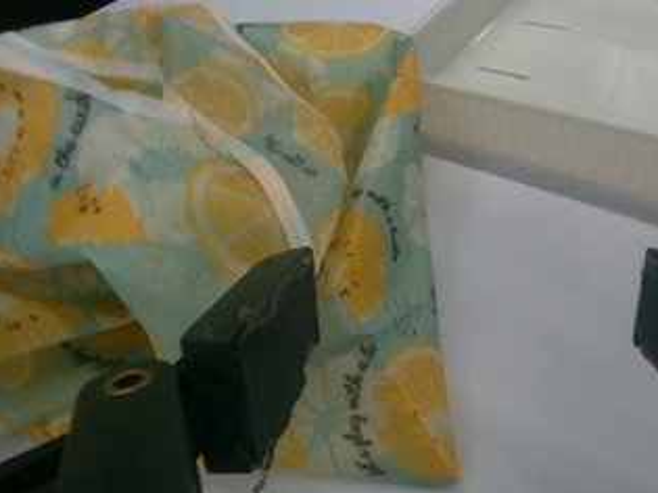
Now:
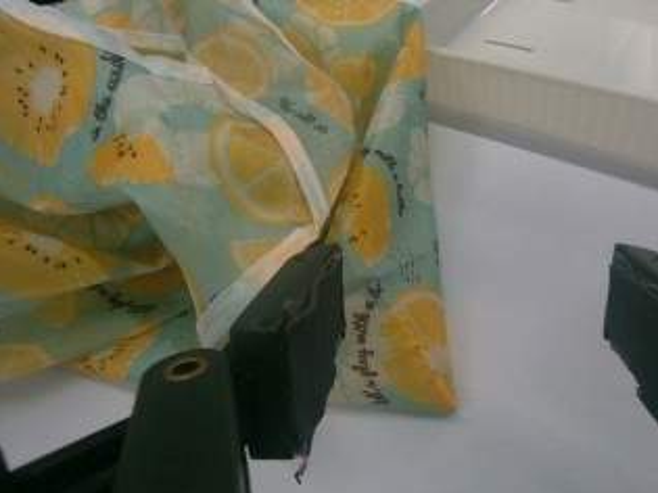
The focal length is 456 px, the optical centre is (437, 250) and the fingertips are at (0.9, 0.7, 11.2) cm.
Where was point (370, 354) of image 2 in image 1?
[364, 420]
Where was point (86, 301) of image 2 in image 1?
[46, 357]
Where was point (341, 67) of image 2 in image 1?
[330, 100]
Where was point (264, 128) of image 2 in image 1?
[247, 172]
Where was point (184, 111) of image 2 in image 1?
[158, 157]
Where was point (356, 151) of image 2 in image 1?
[346, 194]
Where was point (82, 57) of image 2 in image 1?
[43, 96]
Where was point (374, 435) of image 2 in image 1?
out of view
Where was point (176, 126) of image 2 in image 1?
[148, 175]
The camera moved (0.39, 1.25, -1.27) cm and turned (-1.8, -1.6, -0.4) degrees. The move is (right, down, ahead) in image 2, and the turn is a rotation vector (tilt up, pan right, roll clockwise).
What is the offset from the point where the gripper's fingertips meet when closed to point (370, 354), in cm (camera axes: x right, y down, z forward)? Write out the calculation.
Same point in image 1: (364, 420)
Lens distortion: small
Without the rotation = (364, 420) rotated by (1.8, 1.6, 0.4) degrees = (377, 403)
Shift in y = 403 - 354 = 49 px
Pixels from centre = 403 - 250 = 153 px
Depth = (focal length * move down - pixels from centre * move ahead) / shift = (456 * 1.25 - 153 * (-1.27)) / 49 = (570 - (-194.31)) / 49 = 764.31 / 49 = 15.6 cm
Right of the camera = (x - centre x) * depth / focal length = (370 - 437) * 15.6 / 456 = -2.3 cm
Down from the camera = (y - centre y) * depth / focal length = (354 - 250) * 15.6 / 456 = 3.6 cm
From the fingertips = (right, down, depth) - fingertips = (-2.3, 3.6, 15.6) - (0.9, 0.7, 11.2) = (-3.2, 2.9, 4.4) cm
Would the fingertips close on that exact spot? no
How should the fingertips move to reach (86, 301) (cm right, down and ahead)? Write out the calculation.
Same point in image 1: (46, 357)
Lens distortion: small
Without the rotation = (46, 357) rotated by (1.8, 1.6, 0.4) degrees = (69, 337)
Shift in y = 337 - 301 = 36 px
Pixels from centre = 337 - 250 = 87 px
Depth = (focal length * move down - pixels from centre * move ahead) / shift = (456 * 1.25 - 87 * (-1.27)) / 36 = (570 - (-110.49)) / 36 = 680.49 / 36 = 18.9 cm
Right of the camera ~ -14.7 cm
Down from the camera ~ 2.2 cm
From the fingertips = (right, down, depth) - fingertips = (-14.7, 2.2, 18.9) - (0.9, 0.7, 11.2) = (-15.6, 1.5, 7.7) cm
Would the fingertips close on that exact spot? no
